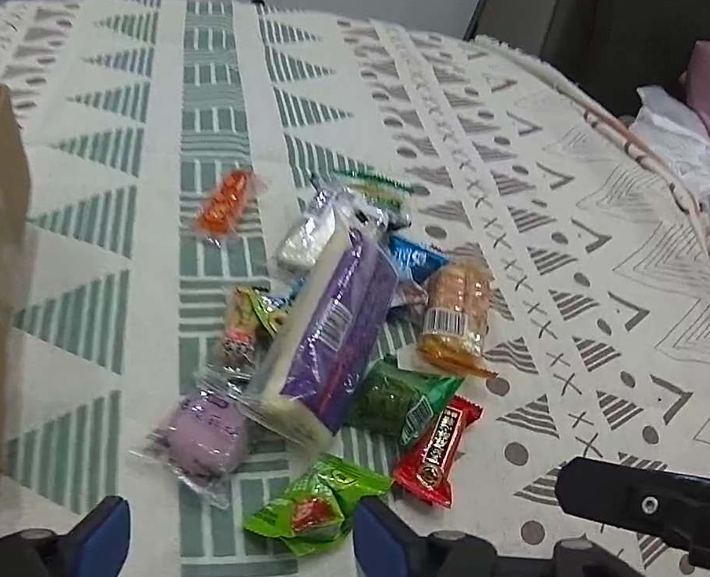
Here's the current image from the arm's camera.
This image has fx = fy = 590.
Q: Say which is nearer to the lens: the surface at 497,6 or the surface at 296,47.
(A) the surface at 296,47
(B) the surface at 497,6
A: (A) the surface at 296,47
Q: How far back from the lens is the surface at 564,232?
(A) 344 mm
(B) 243 mm
(C) 485 mm
(D) 172 mm
A: (C) 485 mm
Q: I'd like the distance from the camera to the surface at 473,68.
(A) 1015 mm
(B) 668 mm
(C) 439 mm
(D) 1543 mm
A: (B) 668 mm
Q: Determine whether the surface at 360,179 or the surface at 418,19 is closer to the camera.
(A) the surface at 360,179
(B) the surface at 418,19
A: (A) the surface at 360,179
Q: How far off is the surface at 418,19 from the surface at 149,56?
(A) 3011 mm
(B) 1381 mm
A: (B) 1381 mm
Q: From the camera, how far is the surface at 149,56?
(A) 512 mm
(B) 251 mm
A: (A) 512 mm
